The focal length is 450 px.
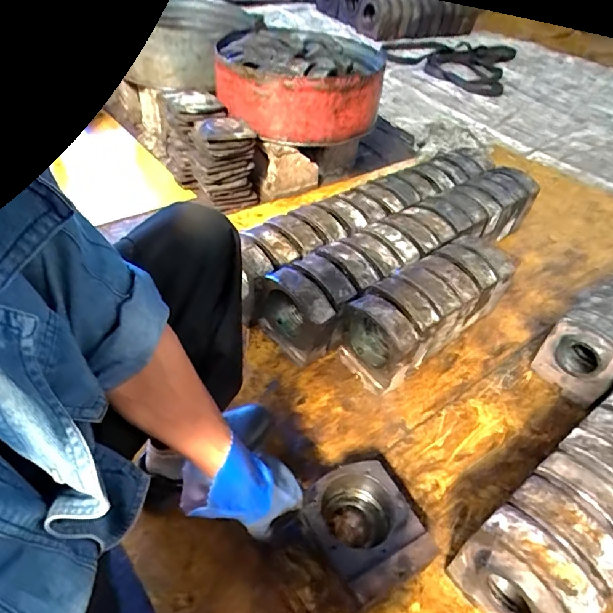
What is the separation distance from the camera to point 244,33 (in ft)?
4.663

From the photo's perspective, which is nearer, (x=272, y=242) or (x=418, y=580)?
(x=418, y=580)

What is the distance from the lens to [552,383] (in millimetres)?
1027

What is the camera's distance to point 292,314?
1071 millimetres

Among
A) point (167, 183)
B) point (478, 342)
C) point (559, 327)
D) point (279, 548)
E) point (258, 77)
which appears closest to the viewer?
point (279, 548)

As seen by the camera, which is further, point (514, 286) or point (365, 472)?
point (514, 286)

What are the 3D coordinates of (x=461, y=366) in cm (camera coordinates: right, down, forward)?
(36.8, 14.3, 107.0)

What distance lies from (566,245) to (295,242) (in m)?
0.796

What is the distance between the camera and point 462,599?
0.728 metres

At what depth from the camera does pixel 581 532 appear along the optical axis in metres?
0.635

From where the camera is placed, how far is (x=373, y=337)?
1.010 meters

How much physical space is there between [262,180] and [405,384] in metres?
0.841

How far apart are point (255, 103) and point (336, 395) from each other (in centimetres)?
86.3

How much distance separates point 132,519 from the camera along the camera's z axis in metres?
0.402

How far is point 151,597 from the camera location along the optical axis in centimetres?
68.7

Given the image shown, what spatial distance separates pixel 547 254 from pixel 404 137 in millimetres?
684

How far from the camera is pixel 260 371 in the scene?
3.325ft

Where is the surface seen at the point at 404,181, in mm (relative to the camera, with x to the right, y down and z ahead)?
(263, -336, 1213)

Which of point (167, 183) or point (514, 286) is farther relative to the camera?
point (167, 183)

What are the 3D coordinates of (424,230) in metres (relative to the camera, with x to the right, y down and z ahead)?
(0.285, -0.184, 1.087)

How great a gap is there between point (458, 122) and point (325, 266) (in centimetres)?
94.2

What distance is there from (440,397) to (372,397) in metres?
0.155

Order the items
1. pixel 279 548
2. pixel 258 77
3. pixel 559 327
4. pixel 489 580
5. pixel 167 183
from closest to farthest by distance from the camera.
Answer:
1. pixel 489 580
2. pixel 279 548
3. pixel 559 327
4. pixel 258 77
5. pixel 167 183
